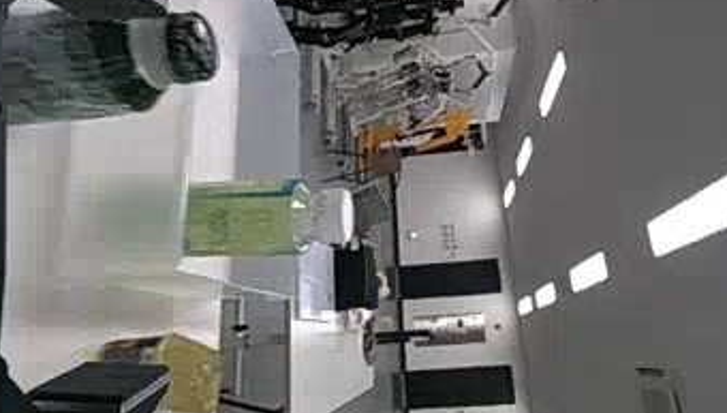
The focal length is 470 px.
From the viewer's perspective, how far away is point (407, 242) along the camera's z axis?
7232 millimetres

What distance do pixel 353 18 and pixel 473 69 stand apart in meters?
1.458

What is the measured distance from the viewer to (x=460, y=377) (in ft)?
22.386

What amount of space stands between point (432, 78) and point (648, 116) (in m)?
1.845

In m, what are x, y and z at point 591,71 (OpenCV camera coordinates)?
(2.140, -1.267, 4.171)

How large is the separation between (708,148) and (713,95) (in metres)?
0.312

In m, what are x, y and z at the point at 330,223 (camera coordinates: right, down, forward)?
(-0.022, 0.012, 0.324)

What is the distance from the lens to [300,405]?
1127 millimetres

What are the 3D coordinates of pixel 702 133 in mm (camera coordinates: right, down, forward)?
(2045, -438, 2639)

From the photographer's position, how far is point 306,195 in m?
0.336

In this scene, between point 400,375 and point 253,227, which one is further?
point 400,375

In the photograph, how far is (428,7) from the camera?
3.060 meters

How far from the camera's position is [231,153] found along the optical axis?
0.594 m

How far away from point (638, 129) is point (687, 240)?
0.979 m

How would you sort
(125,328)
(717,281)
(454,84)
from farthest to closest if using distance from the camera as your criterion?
(454,84)
(717,281)
(125,328)

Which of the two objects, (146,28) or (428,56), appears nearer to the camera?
(146,28)

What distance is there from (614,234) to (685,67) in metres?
1.608

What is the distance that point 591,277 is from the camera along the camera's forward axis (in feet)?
14.485

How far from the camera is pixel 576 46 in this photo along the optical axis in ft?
14.657

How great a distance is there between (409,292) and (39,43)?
7.008 m

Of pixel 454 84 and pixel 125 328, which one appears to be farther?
pixel 454 84

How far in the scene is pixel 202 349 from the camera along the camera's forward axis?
396mm

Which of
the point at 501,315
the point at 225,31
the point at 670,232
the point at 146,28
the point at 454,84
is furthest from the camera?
the point at 501,315
